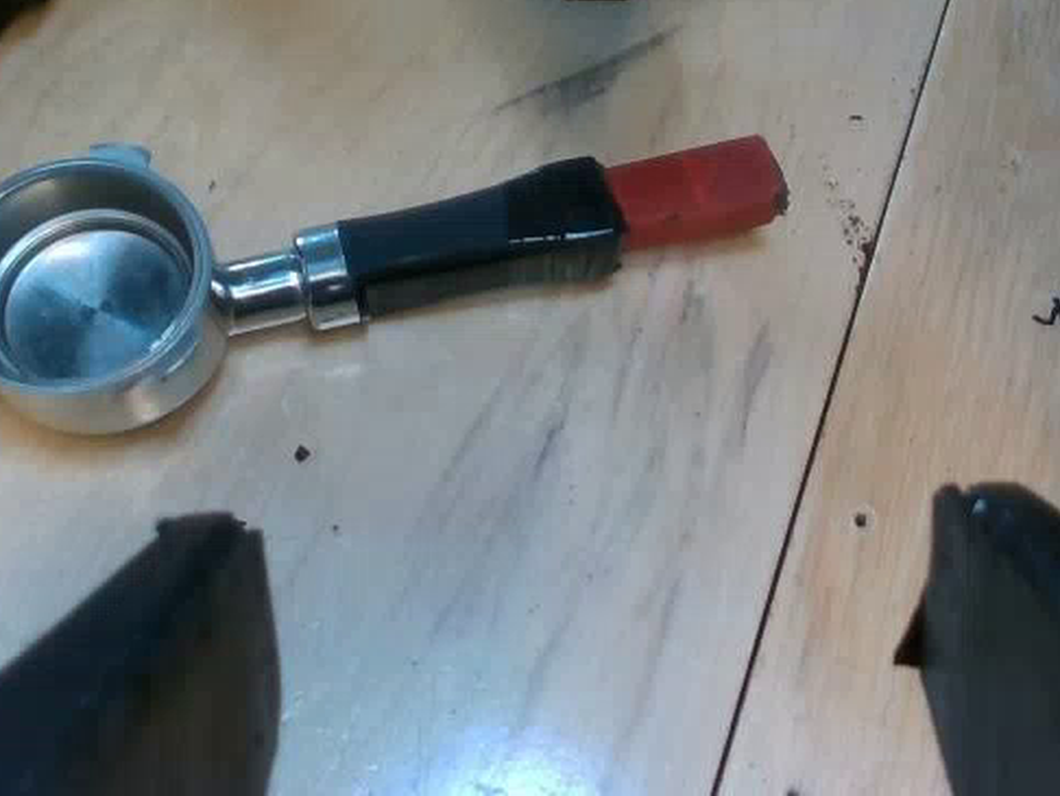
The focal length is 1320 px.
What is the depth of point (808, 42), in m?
0.413
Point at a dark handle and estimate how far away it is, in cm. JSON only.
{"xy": [550, 227], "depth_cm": 33.6}
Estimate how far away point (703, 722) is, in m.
0.303
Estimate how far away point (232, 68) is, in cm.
38.2
